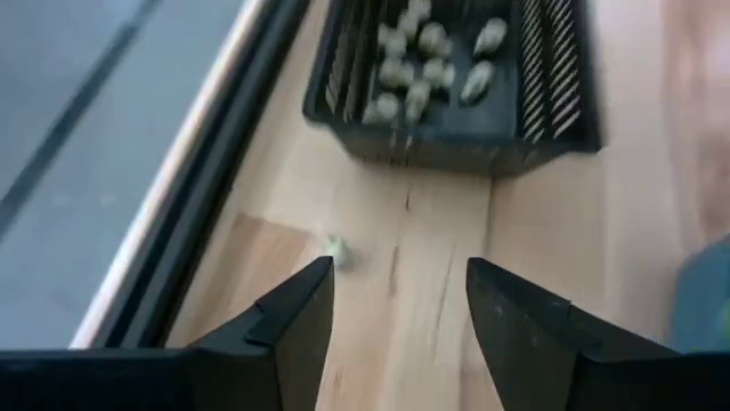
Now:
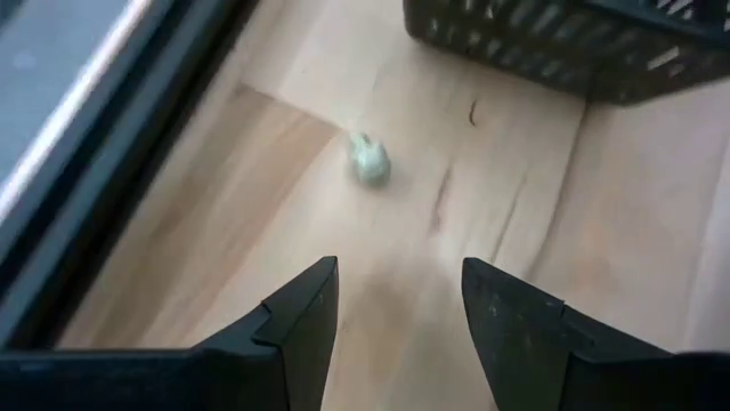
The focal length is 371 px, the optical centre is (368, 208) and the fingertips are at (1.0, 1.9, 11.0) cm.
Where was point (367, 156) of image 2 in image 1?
[333, 250]
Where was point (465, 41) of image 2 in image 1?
[388, 152]
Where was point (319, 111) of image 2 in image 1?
[296, 223]
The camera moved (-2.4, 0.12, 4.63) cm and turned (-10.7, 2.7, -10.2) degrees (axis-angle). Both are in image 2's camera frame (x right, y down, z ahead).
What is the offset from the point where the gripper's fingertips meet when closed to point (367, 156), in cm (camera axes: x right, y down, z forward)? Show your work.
Match in image 1: (333, 250)
Lens distortion: small
Corrected for the turn = (333, 250) rotated by (10.7, -2.7, 10.2) degrees = (315, 172)
Parallax in x = 315 - 367 = -52 px
Pixels from centre = 315 - 368 = -53 px
Depth = (focal length × move right - pixels from centre × move ahead) / parallax = (371 × (-2.4) - (-53) × 4.63) / (-52) = (-890.4 - (-245.39)) / (-52) = -645.01 / (-52) = 12.4 cm
Right of the camera = (x - centre x) × depth / focal length = (367 - 368) × 12.4 / 371 = 0.0 cm
Down from the camera = (y - centre y) × depth / focal length = (156 - 208) × 12.4 / 371 = -1.7 cm
From the fingertips = (right, down, depth) - fingertips = (0.0, -1.7, 12.4) - (1.0, 1.9, 11.0) = (-1.0, -3.6, 1.4) cm
Would the fingertips close on that exact spot? no
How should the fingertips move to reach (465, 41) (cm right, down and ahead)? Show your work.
Match in image 1: (388, 152)
Lens distortion: small
Corrected for the turn = (388, 152) rotated by (10.7, -2.7, 10.2) degrees = (387, 82)
Parallax in x = 387 - 465 = -78 px
Pixels from centre = 387 - 368 = 19 px
Depth = (focal length × move right - pixels from centre × move ahead) / parallax = (371 × (-2.4) - 19 × 4.63) / (-78) = (-890.4 - 87.97) / (-78) = -978.37 / (-78) = 12.5 cm
Right of the camera = (x - centre x) × depth / focal length = (465 - 368) × 12.5 / 371 = 3.3 cm
Down from the camera = (y - centre y) × depth / focal length = (41 - 208) × 12.5 / 371 = -5.6 cm
From the fingertips = (right, down, depth) - fingertips = (3.3, -5.6, 12.5) - (1.0, 1.9, 11.0) = (2.3, -7.5, 1.5) cm
Would the fingertips close on that exact spot? no
